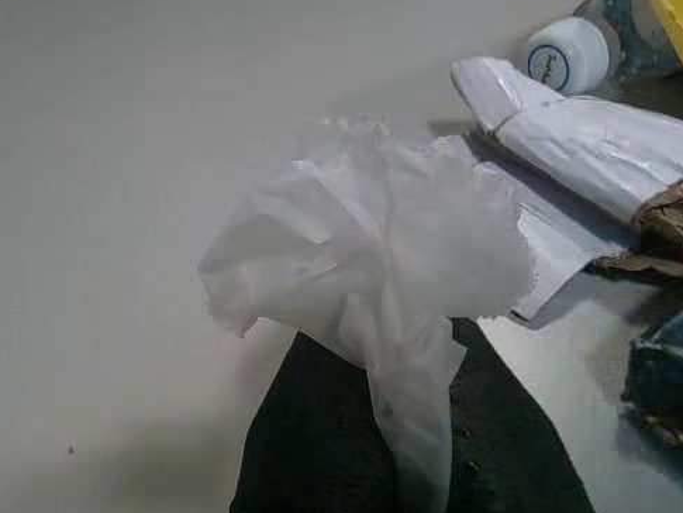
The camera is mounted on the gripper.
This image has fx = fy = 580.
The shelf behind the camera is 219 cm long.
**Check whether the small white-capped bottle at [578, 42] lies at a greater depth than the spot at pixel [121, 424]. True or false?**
true

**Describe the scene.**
A crumpled, translucent white sheet with jagged edges is bunched up in front of a dark gripper-like shape, above a pale grey surface. To the right are a crinkled white wrapper with some brown showing, a dark shiny item and a clear container with a round white lid. A bit of something yellow shows in the top right corner.

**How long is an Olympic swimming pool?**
50 metres

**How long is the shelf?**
The shelf is 219 cm long.

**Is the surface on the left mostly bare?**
Yes, the left side is almost entirely bare.

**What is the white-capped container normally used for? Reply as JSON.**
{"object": "white-capped container", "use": "storing contents under a closed lid"}

